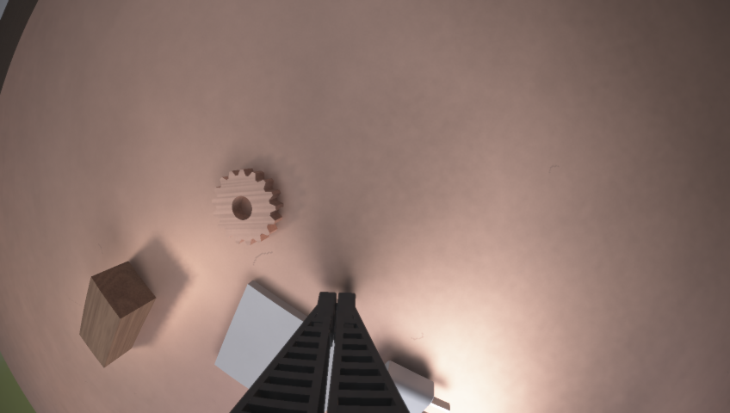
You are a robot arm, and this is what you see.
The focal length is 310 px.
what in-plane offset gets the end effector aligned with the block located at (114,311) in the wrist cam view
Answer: Slide 0.140 metres to the left and 0.018 metres down.
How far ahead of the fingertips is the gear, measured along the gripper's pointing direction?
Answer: 0.013 metres ahead.
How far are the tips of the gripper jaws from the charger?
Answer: 0.059 metres away.
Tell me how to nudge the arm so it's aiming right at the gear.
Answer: 0.036 metres to the left and 0.045 metres up, then it's aligned.
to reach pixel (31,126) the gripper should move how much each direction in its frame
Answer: The move is 0.341 metres to the left, 0.102 metres up and 0.091 metres forward.
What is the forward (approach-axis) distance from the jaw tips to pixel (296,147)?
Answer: 0.024 metres or so.
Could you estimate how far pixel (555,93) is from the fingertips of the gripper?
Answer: 0.137 metres from the fingertips.
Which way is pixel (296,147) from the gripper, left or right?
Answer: The answer is left.
